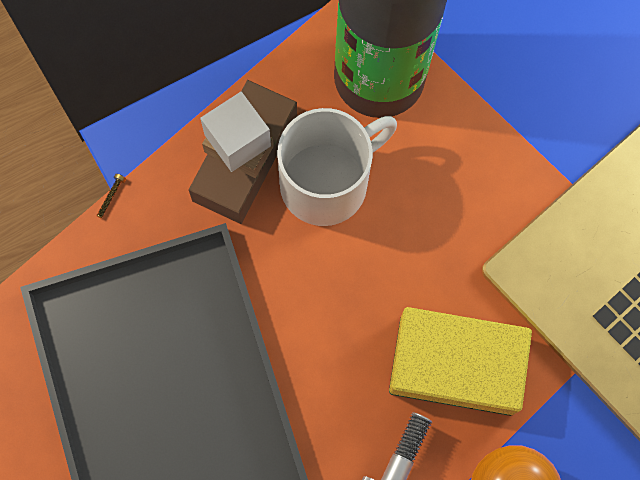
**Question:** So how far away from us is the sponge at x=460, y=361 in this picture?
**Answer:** 36.9 inches

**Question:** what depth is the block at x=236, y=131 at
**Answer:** 36.2 inches

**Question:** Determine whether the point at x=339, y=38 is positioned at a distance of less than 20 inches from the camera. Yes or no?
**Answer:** no

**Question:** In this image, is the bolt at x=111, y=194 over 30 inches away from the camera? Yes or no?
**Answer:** yes

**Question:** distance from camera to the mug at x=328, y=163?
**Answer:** 40.2 inches

